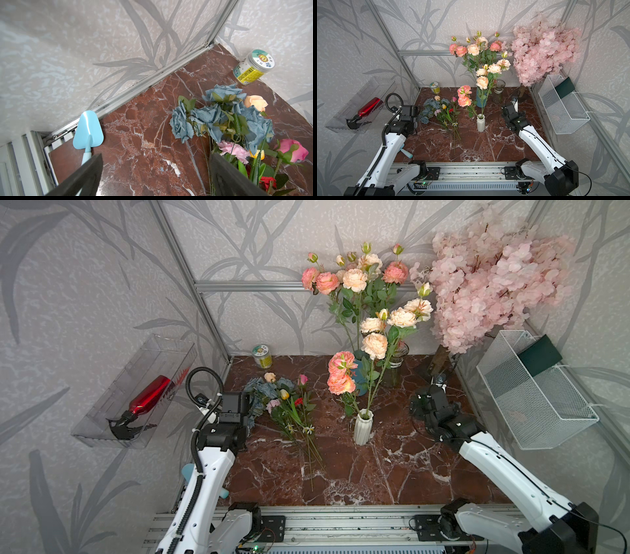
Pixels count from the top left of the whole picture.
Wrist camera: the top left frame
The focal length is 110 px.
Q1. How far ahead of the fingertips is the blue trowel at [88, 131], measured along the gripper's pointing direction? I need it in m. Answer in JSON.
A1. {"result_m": 0.154}

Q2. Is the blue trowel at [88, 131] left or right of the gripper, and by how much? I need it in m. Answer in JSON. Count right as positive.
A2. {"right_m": -0.174}

